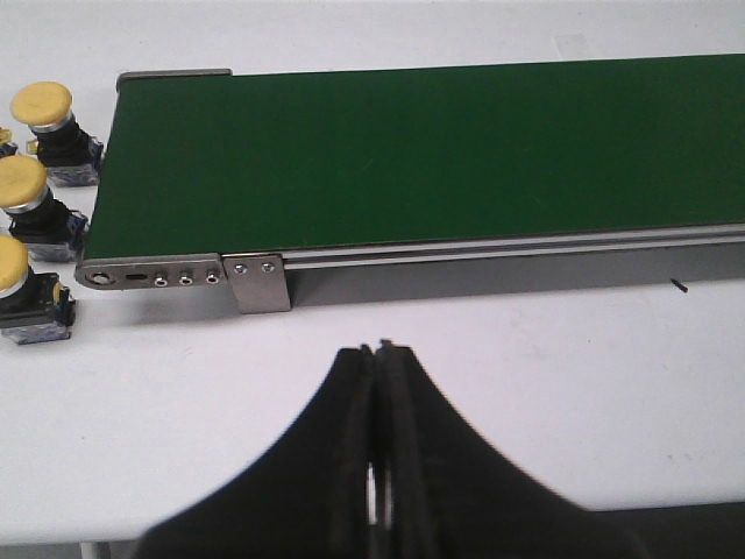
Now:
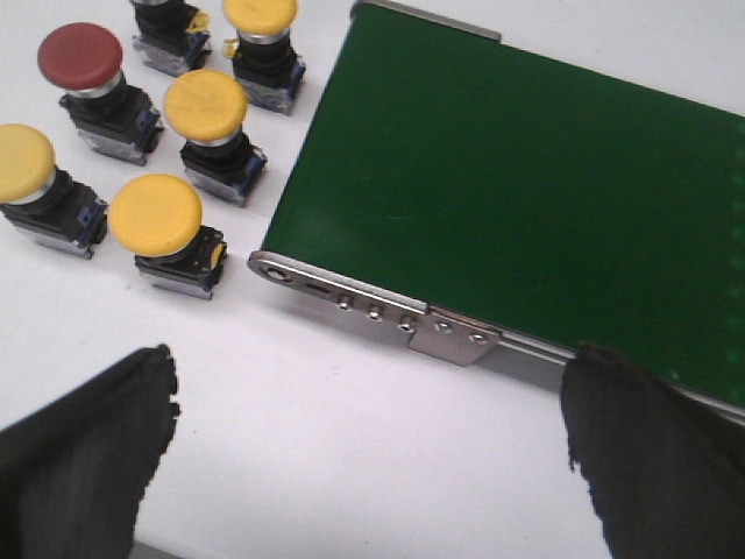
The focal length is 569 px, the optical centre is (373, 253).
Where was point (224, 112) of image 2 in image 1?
[27, 179]
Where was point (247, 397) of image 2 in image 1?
[120, 396]
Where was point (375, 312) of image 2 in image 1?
[184, 276]
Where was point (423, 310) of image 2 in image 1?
[215, 258]
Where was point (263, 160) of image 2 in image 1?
[84, 219]
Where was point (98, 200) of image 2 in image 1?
out of view
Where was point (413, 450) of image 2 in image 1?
[268, 384]
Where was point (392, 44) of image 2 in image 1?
[151, 100]
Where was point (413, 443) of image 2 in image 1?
[266, 379]
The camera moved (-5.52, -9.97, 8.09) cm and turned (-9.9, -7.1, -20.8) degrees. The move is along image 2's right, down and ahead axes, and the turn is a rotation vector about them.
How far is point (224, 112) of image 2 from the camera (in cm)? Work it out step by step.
Same point in image 1: (27, 179)
Lens distortion: small
Corrected for the turn = (27, 179) rotated by (9.9, 7.1, 20.8) degrees = (165, -21)
Shift in y = -21 - 112 = -133 px
Pixels from centre = -21 - 253 = -274 px
Depth = (focal length * move down - pixels from centre * move ahead) / shift = (569 * (-9.97) - (-274) * 8.09) / (-133) = (-5672.93 - (-2216.66)) / (-133) = -3456.27 / (-133) = 26.0 cm
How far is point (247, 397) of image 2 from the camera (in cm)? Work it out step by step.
Same point in image 1: (120, 396)
Lens distortion: small
Corrected for the turn = (120, 396) rotated by (9.9, 7.1, 20.8) degrees = (188, 213)
Shift in y = 213 - 397 = -184 px
Pixels from centre = 213 - 253 = -40 px
Depth = (focal length * move down - pixels from centre * move ahead) / shift = (569 * (-9.97) - (-40) * 8.09) / (-184) = (-5672.93 - (-323.6)) / (-184) = -5349.33 / (-184) = 29.1 cm
